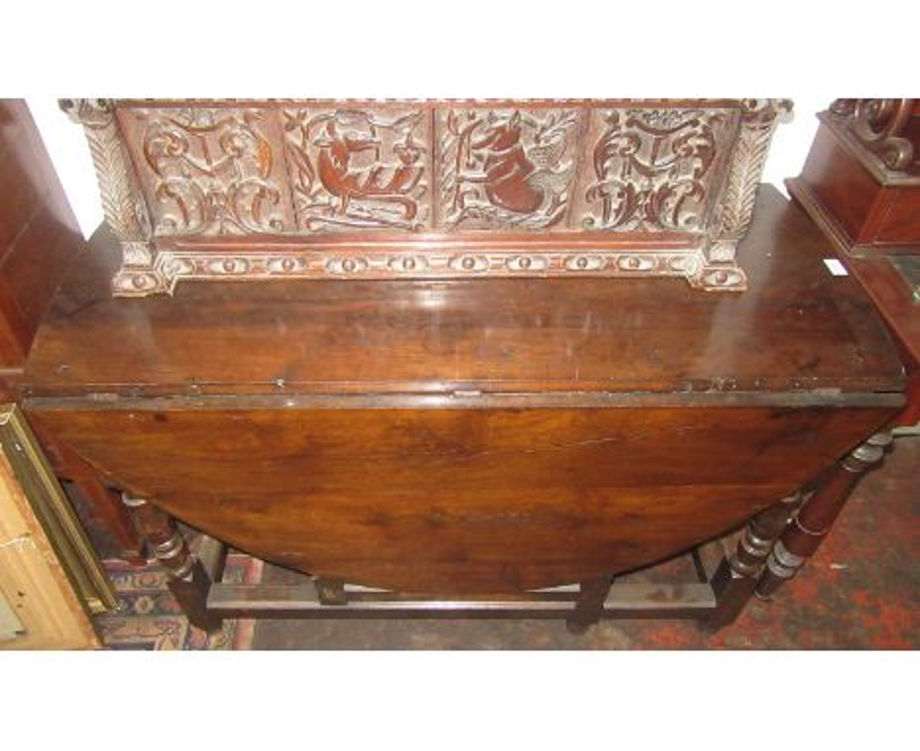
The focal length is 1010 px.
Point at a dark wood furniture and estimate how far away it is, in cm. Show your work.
Position in the image: (476, 429)
Opposite edges: (40, 423), (895, 411)
Span in pixels = √((895 − 40)² + (423 − 411)²) = 855 px
Actual span ≈ 131.2 cm
Depth = focal length × actual span / span in pixels = 1010 × 131.2 / 855 = 155.0 cm
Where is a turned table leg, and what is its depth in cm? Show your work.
Position in the image: (818, 514)
Opposite edges: (757, 594), (883, 431)
Span in pixels = √((883 − 757)² + (594 − 431)²) = 206 px
Actual span ≈ 37.9 cm
Depth = focal length × actual span / span in pixels = 1010 × 37.9 / 206 = 185.8 cm
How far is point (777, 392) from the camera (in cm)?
148.9
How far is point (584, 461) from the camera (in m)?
1.55
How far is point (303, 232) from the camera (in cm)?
157.6
